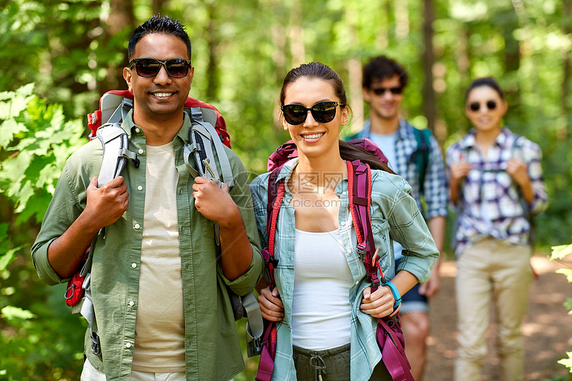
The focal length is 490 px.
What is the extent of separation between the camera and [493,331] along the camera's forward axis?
282 inches

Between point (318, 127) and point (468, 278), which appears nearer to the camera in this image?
point (318, 127)

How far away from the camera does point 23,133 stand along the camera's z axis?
3398mm

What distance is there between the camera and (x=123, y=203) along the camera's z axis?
2318 millimetres

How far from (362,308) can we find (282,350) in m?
0.48

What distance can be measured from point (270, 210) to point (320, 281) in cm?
48

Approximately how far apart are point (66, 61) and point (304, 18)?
16.5 meters

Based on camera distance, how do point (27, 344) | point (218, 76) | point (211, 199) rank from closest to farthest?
point (211, 199) < point (27, 344) < point (218, 76)

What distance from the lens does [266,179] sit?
2.83 metres

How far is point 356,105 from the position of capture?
695 inches

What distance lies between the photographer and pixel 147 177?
2.50 meters

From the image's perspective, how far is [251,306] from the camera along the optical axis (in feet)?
8.62

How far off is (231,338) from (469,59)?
22264 mm

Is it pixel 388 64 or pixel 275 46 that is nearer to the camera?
pixel 388 64

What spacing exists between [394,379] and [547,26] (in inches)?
591

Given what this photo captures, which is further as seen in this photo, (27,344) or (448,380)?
(448,380)

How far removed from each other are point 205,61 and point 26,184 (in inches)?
725

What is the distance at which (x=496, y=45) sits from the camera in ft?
71.0

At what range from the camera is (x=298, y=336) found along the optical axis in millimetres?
2545

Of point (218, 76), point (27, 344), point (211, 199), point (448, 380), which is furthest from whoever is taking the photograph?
point (218, 76)

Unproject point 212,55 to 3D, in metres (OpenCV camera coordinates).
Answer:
(-2.47, -4.54, 16.31)

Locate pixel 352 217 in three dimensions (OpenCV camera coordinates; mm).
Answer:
(347, 139, 2541)

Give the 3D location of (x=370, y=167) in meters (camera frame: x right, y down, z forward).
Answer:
(0.49, -0.13, 2.80)
